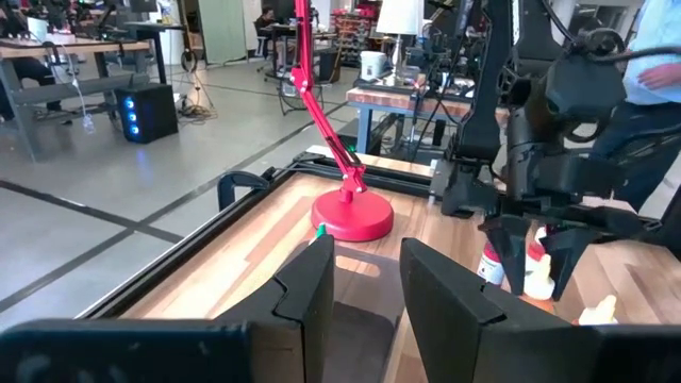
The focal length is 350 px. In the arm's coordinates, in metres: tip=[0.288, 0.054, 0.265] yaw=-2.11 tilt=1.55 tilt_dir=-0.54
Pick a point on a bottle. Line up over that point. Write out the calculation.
Bottle: pixel (540, 285)
Where the gripper would land: below the image
Gap right in the image: about 0.205 m
Gap up in the image: about 0.199 m
Image right, in the arm's axes = (cos(yaw), sin(yaw)) = (cos(-2.11), sin(-2.11)) = (-0.513, -0.858)
Image up, in the arm's axes = (-sin(yaw), cos(yaw)) = (0.858, -0.513)
Move = gap right * image right + gap up * image up = 0.205 * (-0.513, -0.858) + 0.199 * (0.858, -0.513) = (0.066, -0.278) m
Goal = tip + move = (0.288, 0.054) + (0.066, -0.278) = (0.354, -0.224) m
Distance to move = sqrt(0.066^2 + (-0.278)^2) = 0.286 m
Lined up before the move (within 0.02 m)? 0.286 >= 0.02, so no
